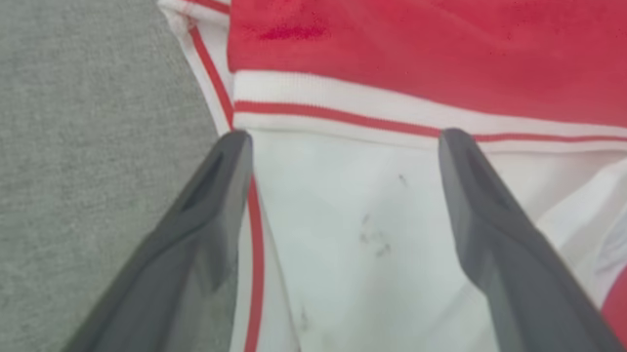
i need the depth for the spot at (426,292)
15.9 centimetres
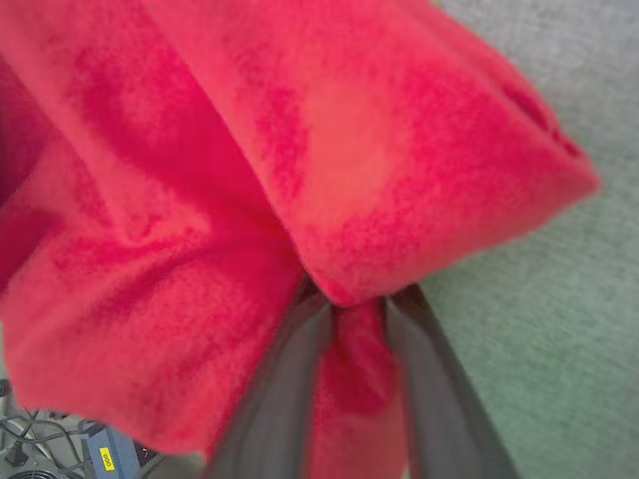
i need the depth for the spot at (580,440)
7.7 centimetres
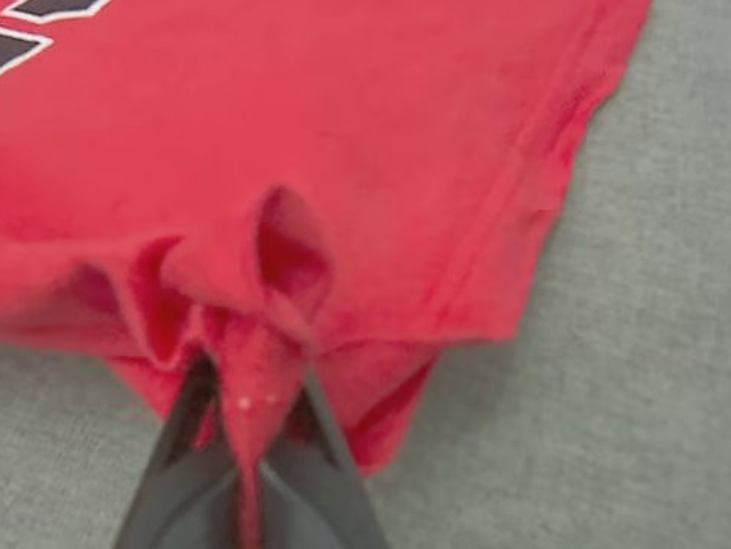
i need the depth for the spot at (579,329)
17.0 centimetres
